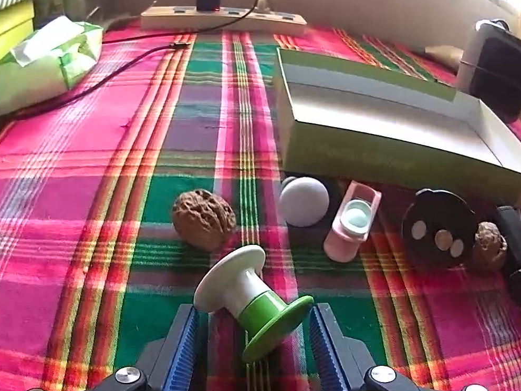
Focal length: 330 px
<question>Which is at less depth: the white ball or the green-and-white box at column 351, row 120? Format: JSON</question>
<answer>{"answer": "white ball"}</answer>
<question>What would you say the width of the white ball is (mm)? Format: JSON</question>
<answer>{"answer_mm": 25}</answer>
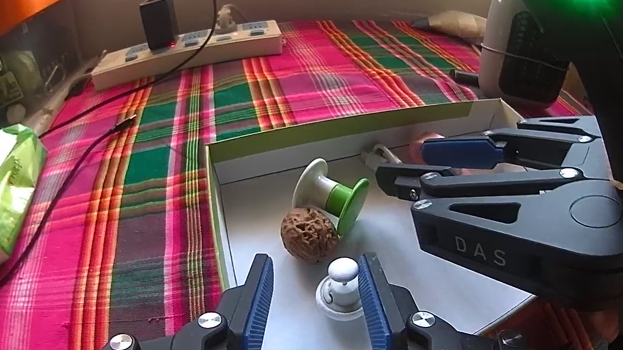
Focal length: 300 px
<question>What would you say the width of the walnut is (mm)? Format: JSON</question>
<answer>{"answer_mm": 28}</answer>
